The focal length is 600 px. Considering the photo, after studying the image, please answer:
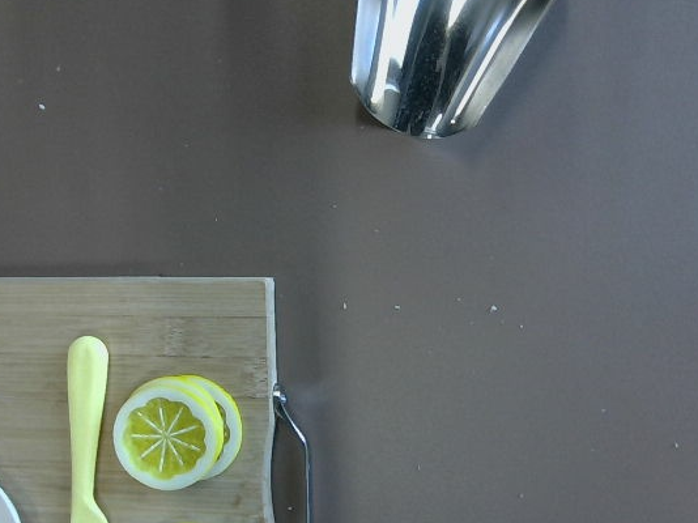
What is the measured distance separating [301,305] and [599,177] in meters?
0.173

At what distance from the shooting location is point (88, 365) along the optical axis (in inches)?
12.80

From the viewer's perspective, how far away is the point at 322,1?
0.325m

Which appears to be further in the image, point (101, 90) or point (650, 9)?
point (101, 90)

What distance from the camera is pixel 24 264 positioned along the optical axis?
35.2cm

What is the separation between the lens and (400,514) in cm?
34.2

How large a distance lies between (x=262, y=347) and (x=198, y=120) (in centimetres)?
13.0

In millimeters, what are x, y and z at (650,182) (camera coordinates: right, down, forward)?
(156, -41, 316)

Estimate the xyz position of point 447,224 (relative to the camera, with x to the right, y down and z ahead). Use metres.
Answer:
(0.053, -0.020, 0.327)

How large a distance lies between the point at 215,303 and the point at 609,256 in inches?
8.33

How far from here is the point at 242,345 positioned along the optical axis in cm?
32.6

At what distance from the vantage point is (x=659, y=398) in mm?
324

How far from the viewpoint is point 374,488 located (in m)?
0.342

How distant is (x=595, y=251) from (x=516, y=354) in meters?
0.069

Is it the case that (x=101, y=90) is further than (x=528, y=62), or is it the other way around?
(x=101, y=90)

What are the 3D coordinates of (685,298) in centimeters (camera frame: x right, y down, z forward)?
(17.6, 2.0, 31.9)

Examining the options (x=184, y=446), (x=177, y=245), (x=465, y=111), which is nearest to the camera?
(x=465, y=111)

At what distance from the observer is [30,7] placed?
34.0 cm

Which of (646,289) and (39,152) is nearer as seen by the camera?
(646,289)

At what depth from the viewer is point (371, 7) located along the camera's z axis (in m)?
0.294

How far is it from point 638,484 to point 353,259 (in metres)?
0.198

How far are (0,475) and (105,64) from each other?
9.58 inches

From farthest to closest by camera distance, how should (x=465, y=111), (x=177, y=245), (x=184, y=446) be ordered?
(x=177, y=245) → (x=184, y=446) → (x=465, y=111)
